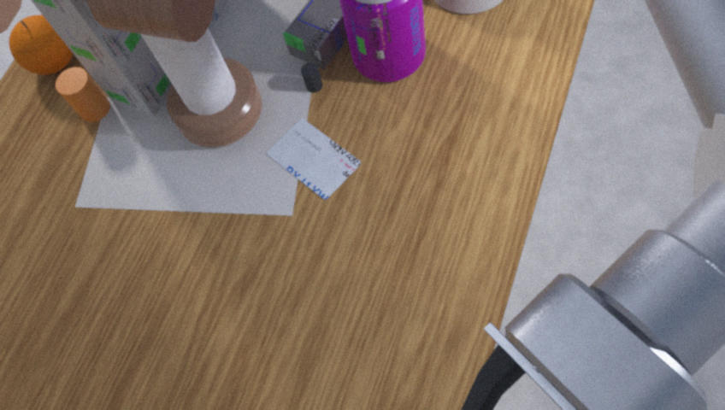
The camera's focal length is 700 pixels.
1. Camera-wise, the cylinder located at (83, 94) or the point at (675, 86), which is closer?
cylinder located at (83, 94)
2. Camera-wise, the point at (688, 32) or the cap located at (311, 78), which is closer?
point at (688, 32)
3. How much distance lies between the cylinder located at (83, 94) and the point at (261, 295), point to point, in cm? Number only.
28.7
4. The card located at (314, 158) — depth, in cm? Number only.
70.5
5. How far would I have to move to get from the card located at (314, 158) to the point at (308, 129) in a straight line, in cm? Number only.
3.6
